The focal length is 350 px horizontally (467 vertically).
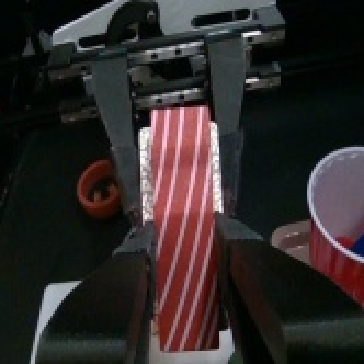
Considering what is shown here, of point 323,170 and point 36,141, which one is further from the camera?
point 36,141

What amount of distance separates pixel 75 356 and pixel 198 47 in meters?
0.180

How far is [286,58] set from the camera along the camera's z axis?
22.80 inches

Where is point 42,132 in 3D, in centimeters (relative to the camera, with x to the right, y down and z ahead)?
(-25.1, -6.6, 61.1)

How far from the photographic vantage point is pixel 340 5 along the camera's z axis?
653mm

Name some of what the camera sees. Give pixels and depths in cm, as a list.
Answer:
- red-and-white striped salmon slab (182,222): 13.6 cm

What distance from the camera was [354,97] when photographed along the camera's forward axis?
52.4 centimetres

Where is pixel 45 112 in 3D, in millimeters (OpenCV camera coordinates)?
(-243, -92, 602)

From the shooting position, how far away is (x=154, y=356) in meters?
0.350

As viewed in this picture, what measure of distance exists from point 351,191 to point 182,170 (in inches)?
9.46

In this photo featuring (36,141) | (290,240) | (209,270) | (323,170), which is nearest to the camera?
(209,270)

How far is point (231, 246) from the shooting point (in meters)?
0.112

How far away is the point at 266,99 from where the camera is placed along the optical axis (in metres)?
0.555

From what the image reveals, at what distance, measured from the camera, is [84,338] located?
0.071 m

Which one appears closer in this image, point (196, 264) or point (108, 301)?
point (108, 301)

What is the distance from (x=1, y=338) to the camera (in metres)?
0.386

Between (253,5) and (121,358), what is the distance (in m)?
0.210

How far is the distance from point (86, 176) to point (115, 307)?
41.2cm
